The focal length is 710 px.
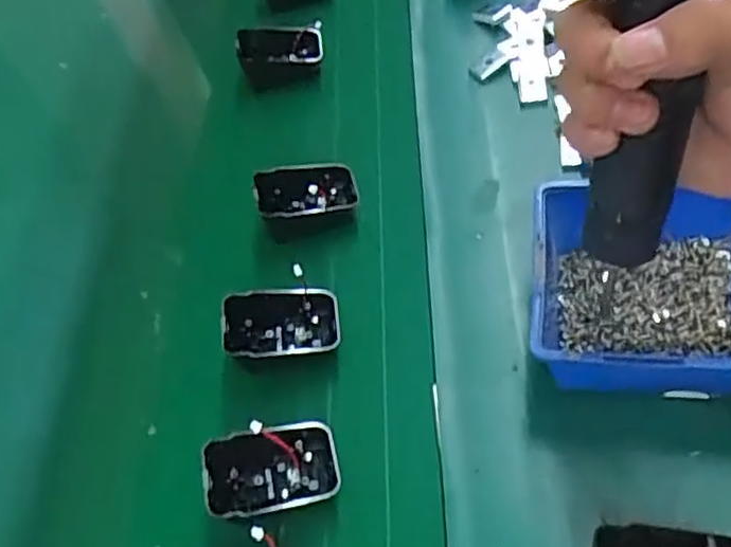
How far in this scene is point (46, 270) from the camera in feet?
5.391

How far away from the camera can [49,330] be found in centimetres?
156.2

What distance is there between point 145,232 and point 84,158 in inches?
8.74

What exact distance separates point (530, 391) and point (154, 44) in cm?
127.8

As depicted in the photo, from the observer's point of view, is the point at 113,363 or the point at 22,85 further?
the point at 113,363

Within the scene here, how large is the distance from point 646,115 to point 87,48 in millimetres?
1423

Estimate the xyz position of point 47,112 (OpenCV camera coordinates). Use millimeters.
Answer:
(-680, -344, 1513)

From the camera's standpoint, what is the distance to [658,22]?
0.769ft

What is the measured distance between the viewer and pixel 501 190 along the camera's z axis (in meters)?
0.468

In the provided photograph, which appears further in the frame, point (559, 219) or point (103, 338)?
point (103, 338)

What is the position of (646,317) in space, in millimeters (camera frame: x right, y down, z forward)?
(151, 24, 377)

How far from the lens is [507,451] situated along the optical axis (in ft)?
1.241

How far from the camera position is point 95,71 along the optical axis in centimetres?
148.1

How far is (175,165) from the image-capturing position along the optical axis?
5.446 feet

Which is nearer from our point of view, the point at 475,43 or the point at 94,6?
the point at 475,43

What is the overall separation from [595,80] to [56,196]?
157.2cm

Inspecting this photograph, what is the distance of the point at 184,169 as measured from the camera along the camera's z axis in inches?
65.77

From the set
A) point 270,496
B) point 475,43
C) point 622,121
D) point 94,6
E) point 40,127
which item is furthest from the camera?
point 40,127

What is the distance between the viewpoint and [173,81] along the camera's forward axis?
1503 millimetres

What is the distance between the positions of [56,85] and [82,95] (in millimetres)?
53

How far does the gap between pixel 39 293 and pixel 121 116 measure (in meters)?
0.447

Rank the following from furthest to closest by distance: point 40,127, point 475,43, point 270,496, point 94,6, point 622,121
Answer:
point 40,127, point 94,6, point 475,43, point 270,496, point 622,121

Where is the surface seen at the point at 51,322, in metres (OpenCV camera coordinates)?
(-0.703, 0.109, 1.585)
